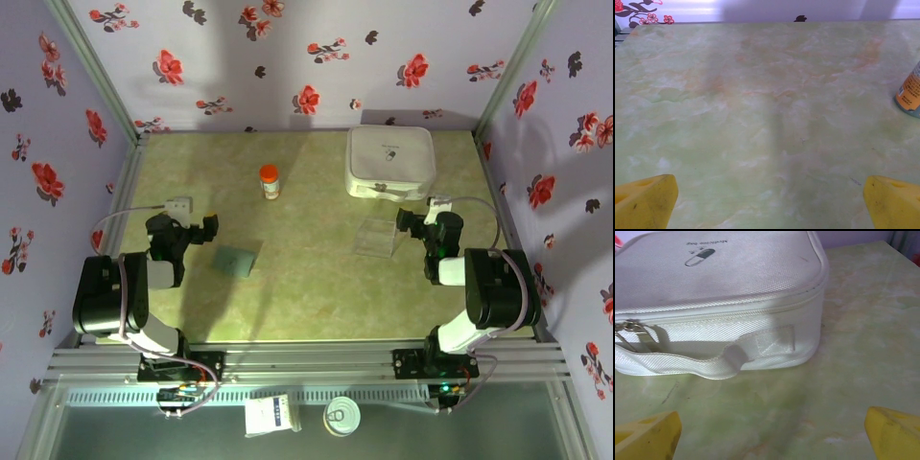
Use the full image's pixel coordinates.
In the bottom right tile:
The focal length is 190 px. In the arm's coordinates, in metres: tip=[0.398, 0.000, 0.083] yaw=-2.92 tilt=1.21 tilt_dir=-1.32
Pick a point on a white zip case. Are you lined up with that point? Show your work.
White zip case: at (720, 293)
Going straight down, the gripper lands at: (782, 456)
Error right in the image ≈ -0.035 m
Error up in the image ≈ 0.088 m
Image right, in the arm's axes = (cos(yaw), sin(yaw)) = (cos(-2.92), sin(-2.92)) = (-0.976, -0.220)
Image up, in the arm's axes = (-sin(yaw), cos(yaw)) = (0.220, -0.976)
Move = error right * image right + error up * image up = -0.035 * (-0.976, -0.220) + 0.088 * (0.220, -0.976) = (0.054, -0.078) m
Target = tip + move = (0.398, 0.000) + (0.054, -0.078) = (0.452, -0.078) m
Length of the move = sqrt(0.054^2 + (-0.078)^2) = 0.095 m
Lined up (within 0.02 m)? 0.095 >= 0.02, so no
